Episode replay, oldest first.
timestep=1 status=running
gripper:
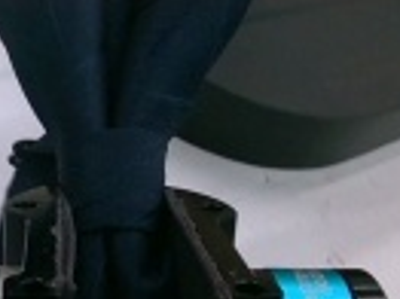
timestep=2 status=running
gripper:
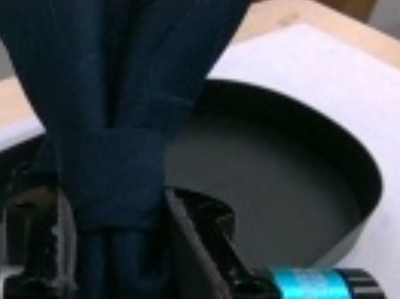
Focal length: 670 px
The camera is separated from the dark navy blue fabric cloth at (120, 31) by 9.4 cm.
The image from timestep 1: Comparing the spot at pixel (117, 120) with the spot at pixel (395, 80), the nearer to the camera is the spot at pixel (117, 120).
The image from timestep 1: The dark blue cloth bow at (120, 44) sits 9.3 cm from the camera.
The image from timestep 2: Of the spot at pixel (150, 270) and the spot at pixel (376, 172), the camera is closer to the spot at pixel (150, 270).
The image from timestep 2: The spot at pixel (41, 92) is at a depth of 9.0 cm.
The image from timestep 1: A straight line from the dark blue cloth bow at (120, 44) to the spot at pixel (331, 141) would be 18.4 cm long.
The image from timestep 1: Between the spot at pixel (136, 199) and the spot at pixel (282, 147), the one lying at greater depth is the spot at pixel (282, 147).
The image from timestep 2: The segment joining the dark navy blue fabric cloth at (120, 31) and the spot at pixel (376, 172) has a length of 36.1 cm.
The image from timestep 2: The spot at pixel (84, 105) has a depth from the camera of 8.9 cm.
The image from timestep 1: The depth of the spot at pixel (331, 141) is 26.7 cm.
